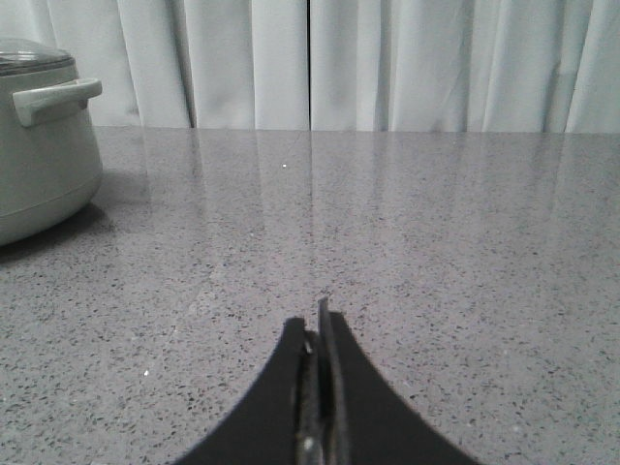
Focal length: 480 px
- How much distance separates the camera from the spot at [134, 84], in cm?
- 77.1 cm.
- Between the spot at [106, 355] and the spot at [275, 35], what's the distance, in cm?
- 57.7 cm.
- What's the z-distance of the spot at [106, 355] from the camera, in cm?
- 26.2 cm.
- How far is the spot at [275, 35] from me, looking through this camera, in cm?
- 71.6 cm.
- What's the distance from my viewpoint to the spot at [493, 311], in cm?
- 29.4 cm.
- Which has more distance from the camera: the spot at [242, 273] or the spot at [589, 189]?
- The spot at [589, 189].
